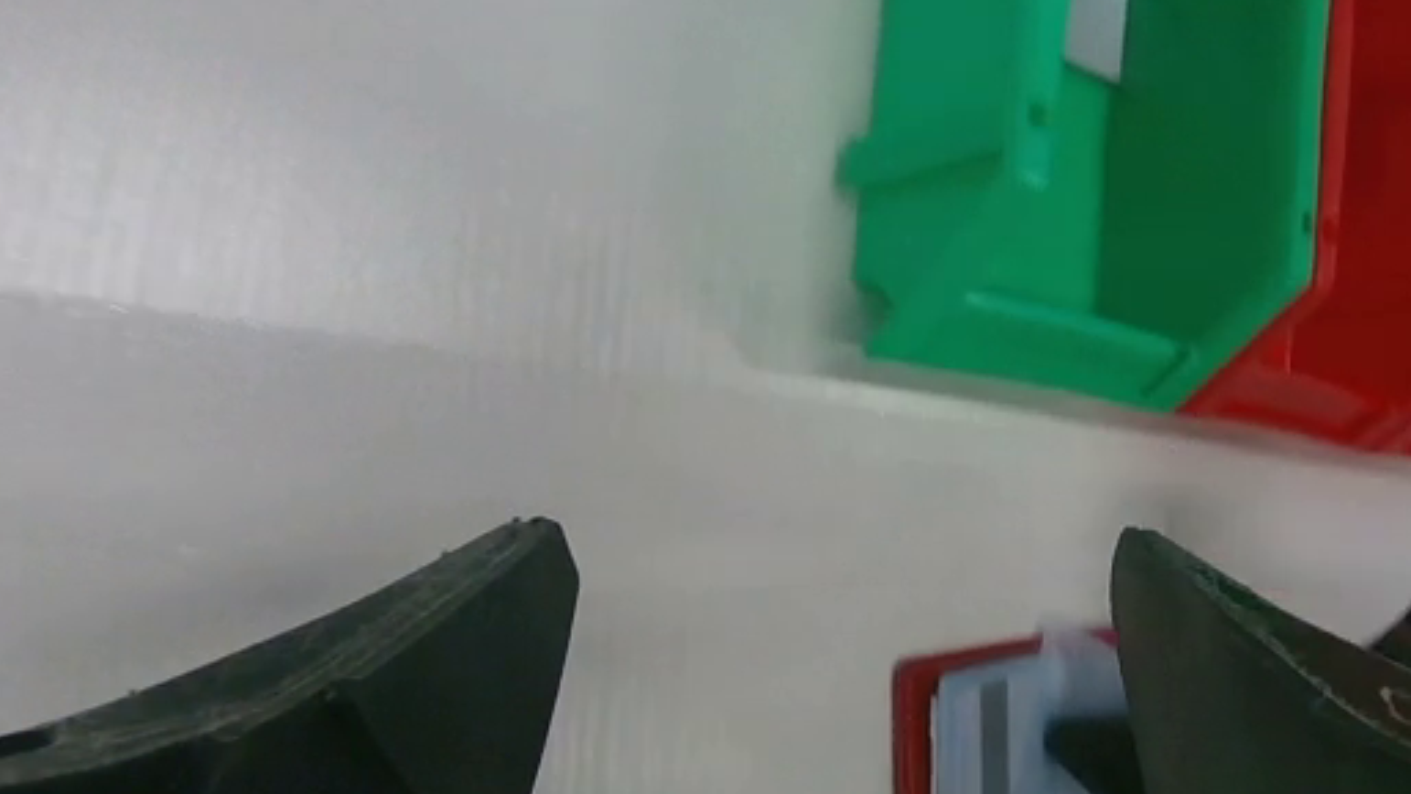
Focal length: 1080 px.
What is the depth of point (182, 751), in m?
0.069
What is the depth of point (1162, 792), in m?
0.119
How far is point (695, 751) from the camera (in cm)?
28.3
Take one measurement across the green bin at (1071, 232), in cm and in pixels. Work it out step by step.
True size ≈ 13.1 cm
Edges: (878, 60), (1321, 89)
Apparent size = sqrt((1321 - 878)^2 + (89 - 60)^2) = 444 px
